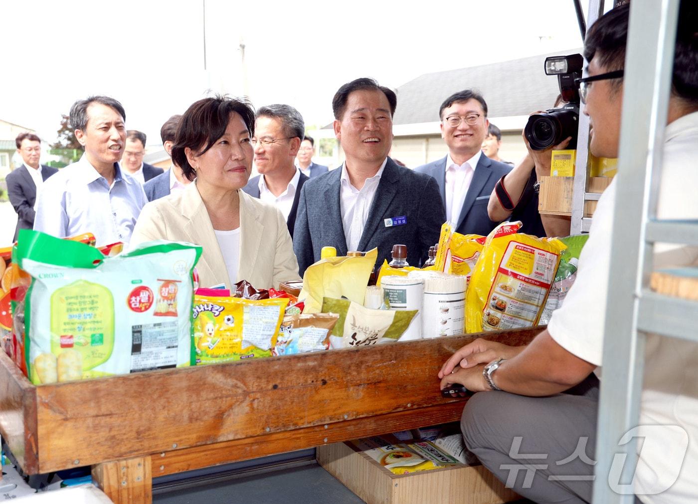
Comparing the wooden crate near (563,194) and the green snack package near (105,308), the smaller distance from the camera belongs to the green snack package.
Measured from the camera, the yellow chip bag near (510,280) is 6.4 ft away.
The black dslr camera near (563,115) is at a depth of 7.5 ft.
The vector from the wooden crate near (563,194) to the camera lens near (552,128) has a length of 0.5 ft.
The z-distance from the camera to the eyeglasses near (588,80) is 5.5 ft.
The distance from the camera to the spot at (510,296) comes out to 6.4 ft.
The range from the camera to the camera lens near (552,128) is 7.5 ft.
